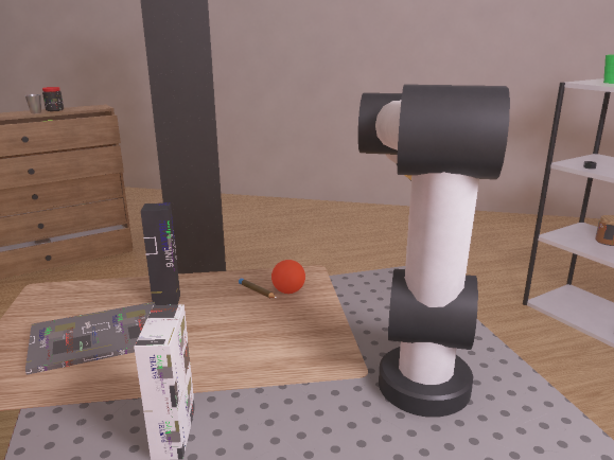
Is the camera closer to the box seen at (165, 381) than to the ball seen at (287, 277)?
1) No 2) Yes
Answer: 2) Yes
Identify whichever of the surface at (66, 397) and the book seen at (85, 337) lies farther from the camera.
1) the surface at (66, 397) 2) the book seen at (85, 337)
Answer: 2) the book seen at (85, 337)
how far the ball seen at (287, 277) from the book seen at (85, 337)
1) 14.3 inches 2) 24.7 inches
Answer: 1) 14.3 inches
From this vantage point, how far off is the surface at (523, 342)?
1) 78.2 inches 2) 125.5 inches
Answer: 1) 78.2 inches
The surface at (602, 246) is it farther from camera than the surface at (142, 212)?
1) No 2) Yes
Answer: 2) Yes
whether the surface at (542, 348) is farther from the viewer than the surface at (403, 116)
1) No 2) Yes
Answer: 2) Yes
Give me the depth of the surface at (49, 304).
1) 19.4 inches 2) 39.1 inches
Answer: 2) 39.1 inches
